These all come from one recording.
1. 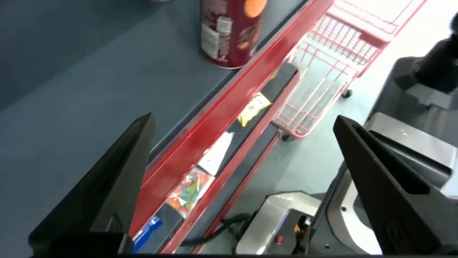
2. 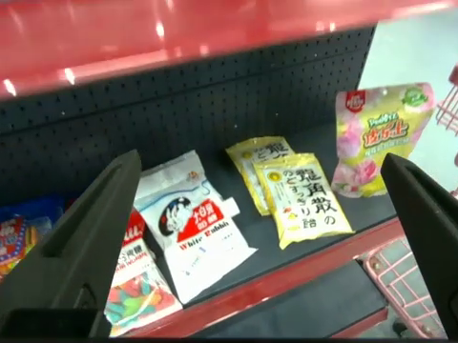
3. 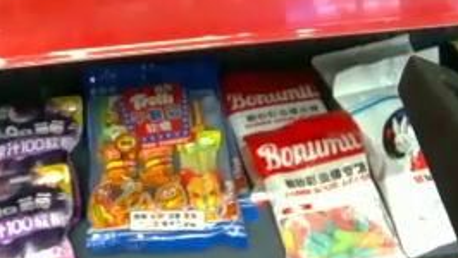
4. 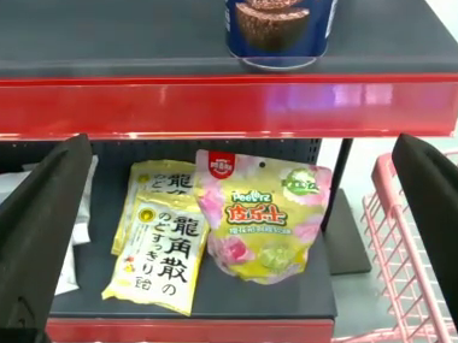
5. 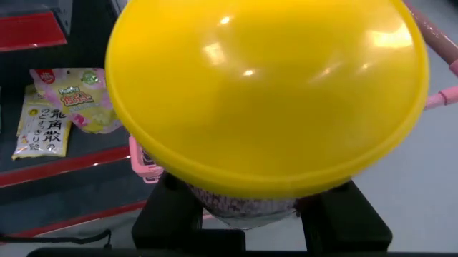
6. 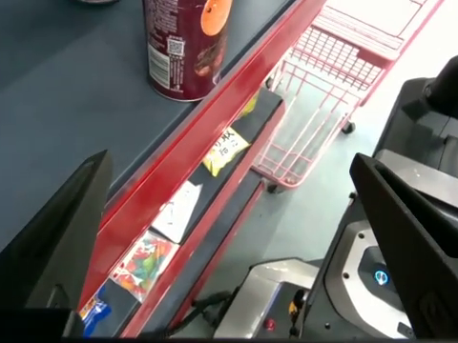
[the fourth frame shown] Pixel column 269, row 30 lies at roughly 22.0 centimeters from the camera.
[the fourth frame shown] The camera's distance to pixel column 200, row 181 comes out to 51.5 centimeters.
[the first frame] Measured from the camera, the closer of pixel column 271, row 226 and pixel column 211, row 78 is pixel column 211, row 78.
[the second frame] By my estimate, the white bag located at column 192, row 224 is 50.3 centimeters from the camera.
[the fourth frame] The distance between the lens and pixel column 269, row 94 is 24.4 centimeters.
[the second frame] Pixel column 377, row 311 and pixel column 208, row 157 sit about 63.1 centimeters from each other.
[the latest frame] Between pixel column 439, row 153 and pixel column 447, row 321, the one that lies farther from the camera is pixel column 439, row 153.
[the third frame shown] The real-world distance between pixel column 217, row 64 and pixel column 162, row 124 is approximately 13.4 centimeters.
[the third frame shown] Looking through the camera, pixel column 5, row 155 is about 60.9 centimeters away.
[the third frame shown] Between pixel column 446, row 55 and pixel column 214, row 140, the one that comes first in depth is pixel column 214, row 140.
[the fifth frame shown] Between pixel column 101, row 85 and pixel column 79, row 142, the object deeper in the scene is pixel column 79, row 142.
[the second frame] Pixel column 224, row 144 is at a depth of 66.9 centimeters.
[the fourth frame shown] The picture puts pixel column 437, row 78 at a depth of 24.4 centimeters.
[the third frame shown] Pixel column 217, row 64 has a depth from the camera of 72.1 centimeters.
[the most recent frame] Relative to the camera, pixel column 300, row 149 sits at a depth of 146.3 centimeters.
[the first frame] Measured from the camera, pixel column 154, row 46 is 27.5 centimeters away.
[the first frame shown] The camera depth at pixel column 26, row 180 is 19.3 centimeters.
